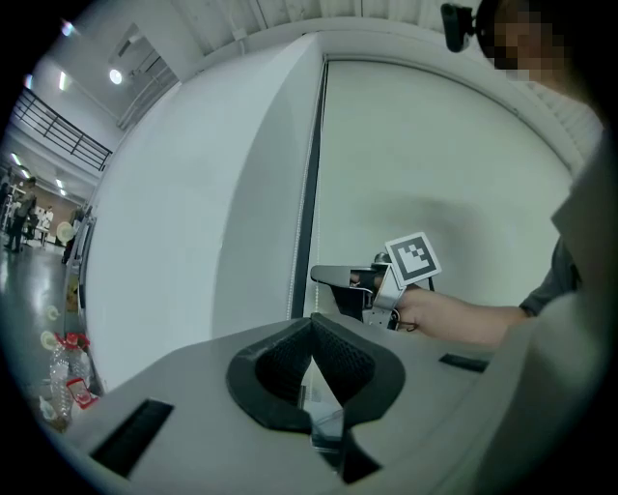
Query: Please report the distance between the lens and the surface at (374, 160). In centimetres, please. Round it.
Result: 33 cm
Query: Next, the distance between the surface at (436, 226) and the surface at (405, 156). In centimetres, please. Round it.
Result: 21 cm
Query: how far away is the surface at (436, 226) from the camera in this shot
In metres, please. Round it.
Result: 0.27 m
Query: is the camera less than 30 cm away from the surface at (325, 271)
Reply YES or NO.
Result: YES
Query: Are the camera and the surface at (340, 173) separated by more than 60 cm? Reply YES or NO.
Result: NO
